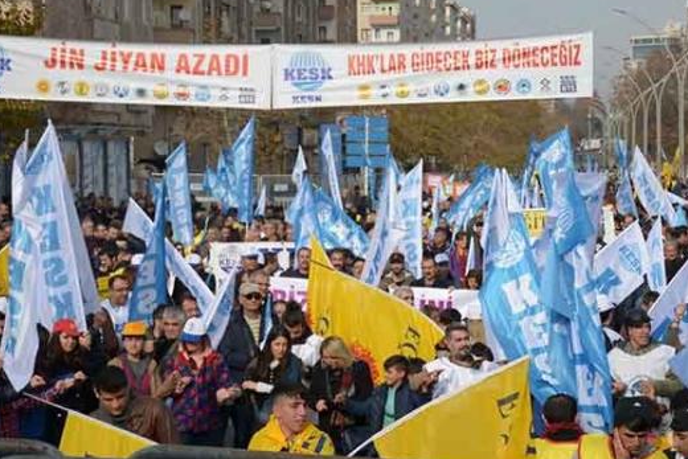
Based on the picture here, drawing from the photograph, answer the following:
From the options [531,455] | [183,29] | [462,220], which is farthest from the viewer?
[183,29]

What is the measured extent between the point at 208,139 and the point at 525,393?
51576 millimetres

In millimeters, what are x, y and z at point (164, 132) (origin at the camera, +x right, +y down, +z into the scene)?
(-6657, -3590, 60182)

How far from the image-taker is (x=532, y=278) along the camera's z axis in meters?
9.89

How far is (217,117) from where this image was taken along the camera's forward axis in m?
57.7

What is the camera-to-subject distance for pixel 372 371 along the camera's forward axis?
11.7m

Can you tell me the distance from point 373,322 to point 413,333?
382mm

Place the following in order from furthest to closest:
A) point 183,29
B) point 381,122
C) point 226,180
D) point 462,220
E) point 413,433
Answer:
point 183,29, point 381,122, point 226,180, point 462,220, point 413,433

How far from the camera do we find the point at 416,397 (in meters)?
9.99

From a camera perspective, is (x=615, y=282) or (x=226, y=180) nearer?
(x=615, y=282)

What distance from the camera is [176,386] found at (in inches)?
398

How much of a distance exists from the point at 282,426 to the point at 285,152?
5508 cm

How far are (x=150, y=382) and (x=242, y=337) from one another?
169 cm

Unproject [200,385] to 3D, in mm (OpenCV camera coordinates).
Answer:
(-905, 986, 10212)

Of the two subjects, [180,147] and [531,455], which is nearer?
[531,455]

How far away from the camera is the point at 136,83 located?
19577mm

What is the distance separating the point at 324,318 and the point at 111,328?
62.5 inches

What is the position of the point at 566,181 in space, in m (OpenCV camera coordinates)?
(1.49, -0.32, 10.68)

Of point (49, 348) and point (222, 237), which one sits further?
point (222, 237)

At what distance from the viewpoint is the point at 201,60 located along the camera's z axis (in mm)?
19387

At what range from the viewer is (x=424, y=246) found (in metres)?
20.8

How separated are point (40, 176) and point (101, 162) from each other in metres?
36.2

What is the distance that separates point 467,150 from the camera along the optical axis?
79185mm
